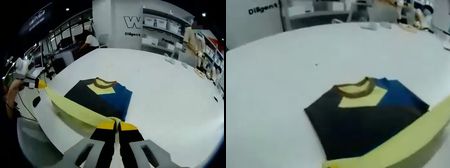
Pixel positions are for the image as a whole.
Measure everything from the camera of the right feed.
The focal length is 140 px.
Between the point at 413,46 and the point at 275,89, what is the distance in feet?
2.749

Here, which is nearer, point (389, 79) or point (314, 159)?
point (314, 159)

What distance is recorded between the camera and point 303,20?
2.292 meters

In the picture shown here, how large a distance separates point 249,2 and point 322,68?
2.343 meters

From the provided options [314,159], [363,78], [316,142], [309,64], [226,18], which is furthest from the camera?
[226,18]

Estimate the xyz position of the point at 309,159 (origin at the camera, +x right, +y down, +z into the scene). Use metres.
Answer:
(-0.052, 0.144, 0.230)

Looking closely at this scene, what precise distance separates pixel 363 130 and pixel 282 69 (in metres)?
0.368

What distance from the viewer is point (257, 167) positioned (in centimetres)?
20.0

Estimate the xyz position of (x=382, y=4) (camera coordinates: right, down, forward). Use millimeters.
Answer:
(531, -922, 1312)

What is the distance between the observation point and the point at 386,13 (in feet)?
4.356

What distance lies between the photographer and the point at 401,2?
117.7cm

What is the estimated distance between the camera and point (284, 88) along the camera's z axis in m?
0.396

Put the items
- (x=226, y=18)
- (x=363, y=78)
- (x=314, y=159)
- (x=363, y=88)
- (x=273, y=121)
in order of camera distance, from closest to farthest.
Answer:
(x=314, y=159) < (x=273, y=121) < (x=363, y=88) < (x=363, y=78) < (x=226, y=18)

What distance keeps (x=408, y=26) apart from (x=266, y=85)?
1.461 metres

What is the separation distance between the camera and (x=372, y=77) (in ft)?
1.476

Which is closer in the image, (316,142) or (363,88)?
(316,142)

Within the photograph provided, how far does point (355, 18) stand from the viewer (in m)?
2.038

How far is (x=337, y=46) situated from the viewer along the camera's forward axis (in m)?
0.663

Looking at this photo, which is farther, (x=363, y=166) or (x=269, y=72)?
(x=269, y=72)

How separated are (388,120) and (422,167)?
144mm

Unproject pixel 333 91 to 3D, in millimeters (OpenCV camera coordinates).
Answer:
(-11, 20, 385)

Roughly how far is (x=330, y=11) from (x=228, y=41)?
1.833 metres

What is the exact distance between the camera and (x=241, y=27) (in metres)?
1.827
